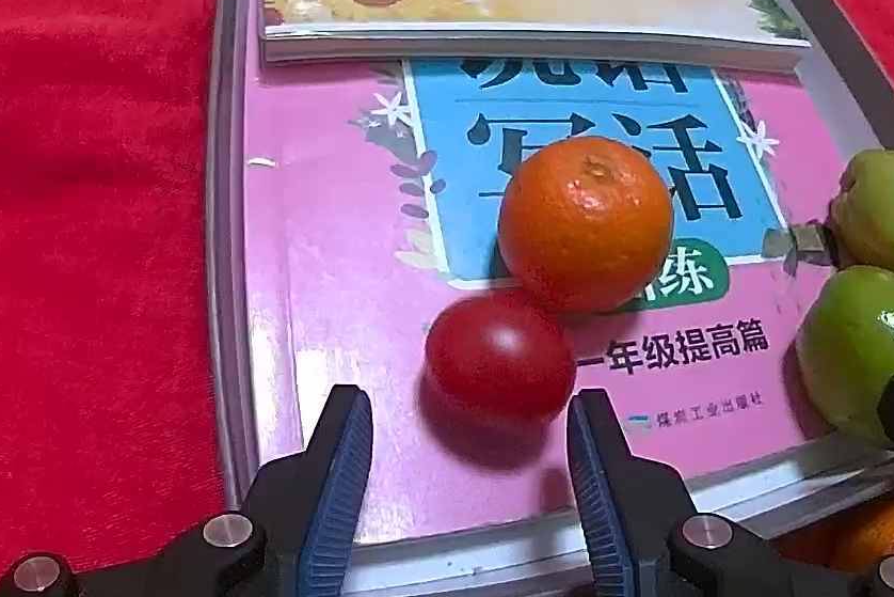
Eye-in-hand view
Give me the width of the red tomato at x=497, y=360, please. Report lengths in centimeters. 2.9 centimeters.
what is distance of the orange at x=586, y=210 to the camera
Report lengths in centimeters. 13.9 centimeters.
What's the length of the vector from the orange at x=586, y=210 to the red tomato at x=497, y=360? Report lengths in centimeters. 3.9 centimeters.
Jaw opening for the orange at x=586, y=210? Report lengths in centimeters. 4.0 centimeters.
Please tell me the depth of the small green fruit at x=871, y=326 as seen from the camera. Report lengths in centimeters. 14.1 centimeters.
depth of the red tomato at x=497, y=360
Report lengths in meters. 0.120 meters.
